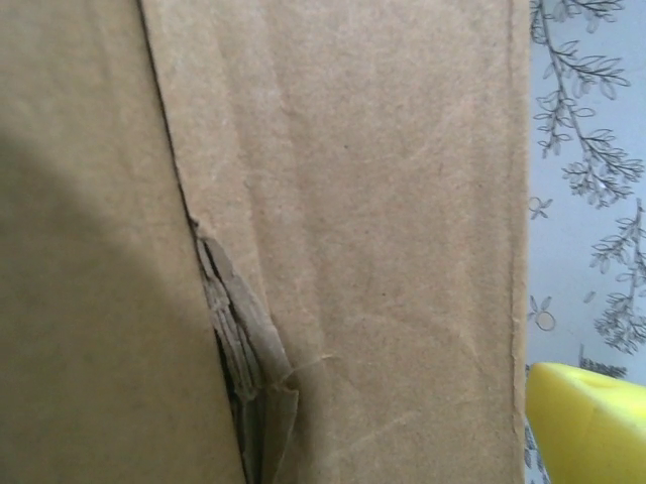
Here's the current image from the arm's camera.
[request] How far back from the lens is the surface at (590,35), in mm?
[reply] 145mm.
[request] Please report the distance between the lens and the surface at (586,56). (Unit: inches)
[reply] 5.8in.
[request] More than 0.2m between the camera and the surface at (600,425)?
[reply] No.
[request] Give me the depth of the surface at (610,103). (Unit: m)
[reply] 0.144m.
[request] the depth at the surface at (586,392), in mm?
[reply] 73mm.
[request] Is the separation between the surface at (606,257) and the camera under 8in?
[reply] Yes.
